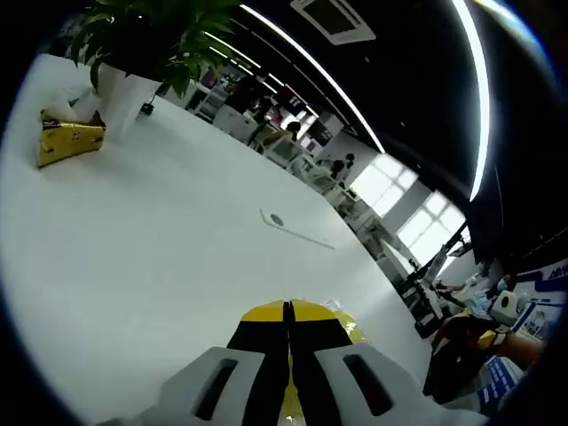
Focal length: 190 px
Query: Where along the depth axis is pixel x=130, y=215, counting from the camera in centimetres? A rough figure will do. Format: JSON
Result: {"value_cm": 17}
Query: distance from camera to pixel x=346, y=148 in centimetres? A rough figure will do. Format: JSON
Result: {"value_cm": 637}
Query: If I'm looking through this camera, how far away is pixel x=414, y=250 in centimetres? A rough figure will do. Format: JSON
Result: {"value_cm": 397}
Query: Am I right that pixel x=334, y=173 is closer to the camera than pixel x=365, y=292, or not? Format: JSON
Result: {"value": false}
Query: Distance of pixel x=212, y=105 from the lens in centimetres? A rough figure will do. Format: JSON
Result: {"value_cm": 233}
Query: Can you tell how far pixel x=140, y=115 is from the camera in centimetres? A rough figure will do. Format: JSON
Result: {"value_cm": 35}
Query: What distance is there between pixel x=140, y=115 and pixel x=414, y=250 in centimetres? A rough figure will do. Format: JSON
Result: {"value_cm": 531}
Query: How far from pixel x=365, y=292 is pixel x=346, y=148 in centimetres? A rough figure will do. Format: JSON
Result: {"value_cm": 671}
